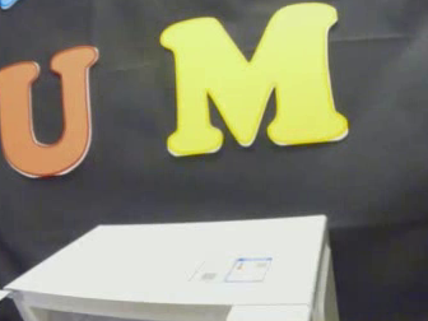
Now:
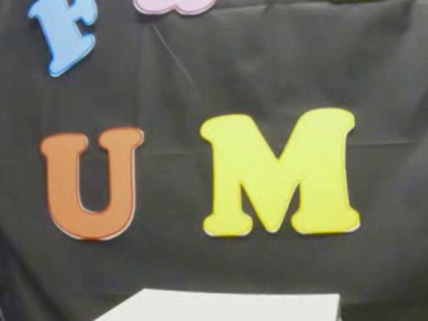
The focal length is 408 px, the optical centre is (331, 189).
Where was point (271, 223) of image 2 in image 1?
[245, 136]
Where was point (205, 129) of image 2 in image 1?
[166, 36]
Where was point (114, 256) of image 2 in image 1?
[72, 192]
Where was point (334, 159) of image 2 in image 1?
[315, 58]
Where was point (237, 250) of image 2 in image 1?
[207, 171]
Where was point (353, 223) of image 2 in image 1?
[340, 130]
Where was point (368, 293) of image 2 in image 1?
[361, 214]
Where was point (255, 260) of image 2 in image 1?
[228, 182]
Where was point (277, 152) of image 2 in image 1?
[247, 54]
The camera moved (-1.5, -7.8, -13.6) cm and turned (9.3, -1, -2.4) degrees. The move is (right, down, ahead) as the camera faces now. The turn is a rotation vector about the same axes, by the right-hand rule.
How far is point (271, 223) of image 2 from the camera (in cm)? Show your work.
In image 1: (245, 136)
Lens distortion: too large to triangulate
Estimated depth ≈ 91.7 cm
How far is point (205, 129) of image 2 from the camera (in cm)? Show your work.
In image 1: (166, 36)
Lens distortion: too large to triangulate
Estimated depth ≈ 91.8 cm
